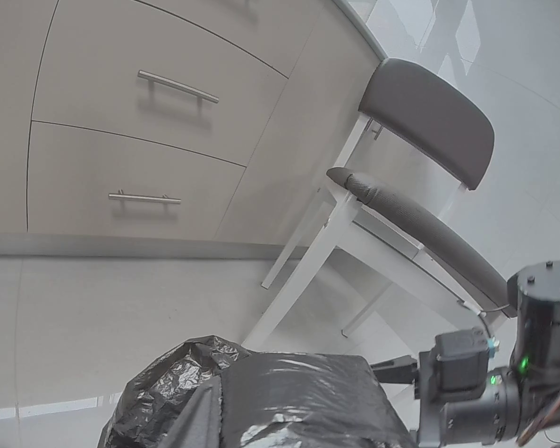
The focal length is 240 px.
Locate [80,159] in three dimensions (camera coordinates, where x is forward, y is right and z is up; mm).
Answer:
(332, -337, 126)

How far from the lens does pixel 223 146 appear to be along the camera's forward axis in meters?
0.514

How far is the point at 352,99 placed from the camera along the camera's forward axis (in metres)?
0.675

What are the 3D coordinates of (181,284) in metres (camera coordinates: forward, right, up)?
(0.599, -0.259, -0.159)

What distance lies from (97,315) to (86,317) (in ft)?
0.079

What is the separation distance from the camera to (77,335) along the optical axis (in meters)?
0.316

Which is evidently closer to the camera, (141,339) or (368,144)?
(141,339)

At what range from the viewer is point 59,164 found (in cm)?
30.8

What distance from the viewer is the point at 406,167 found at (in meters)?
1.091

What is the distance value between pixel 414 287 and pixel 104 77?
56.7cm

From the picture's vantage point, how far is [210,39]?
0.369 metres

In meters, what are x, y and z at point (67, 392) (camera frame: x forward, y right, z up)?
(0.227, -0.319, -0.260)

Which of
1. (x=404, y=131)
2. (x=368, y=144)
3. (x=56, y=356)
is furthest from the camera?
(x=368, y=144)

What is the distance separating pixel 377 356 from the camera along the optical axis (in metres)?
0.802

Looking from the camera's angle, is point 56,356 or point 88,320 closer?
point 56,356

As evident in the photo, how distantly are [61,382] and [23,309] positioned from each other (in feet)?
0.574

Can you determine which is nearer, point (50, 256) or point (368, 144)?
point (50, 256)

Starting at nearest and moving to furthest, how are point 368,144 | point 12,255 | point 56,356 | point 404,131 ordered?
1. point 56,356
2. point 12,255
3. point 404,131
4. point 368,144

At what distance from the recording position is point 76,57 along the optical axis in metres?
0.249

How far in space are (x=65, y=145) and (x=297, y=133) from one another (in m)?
0.516

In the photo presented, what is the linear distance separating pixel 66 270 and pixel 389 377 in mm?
633

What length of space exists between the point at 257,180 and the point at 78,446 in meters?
0.659

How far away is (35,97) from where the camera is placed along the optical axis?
23.2 centimetres
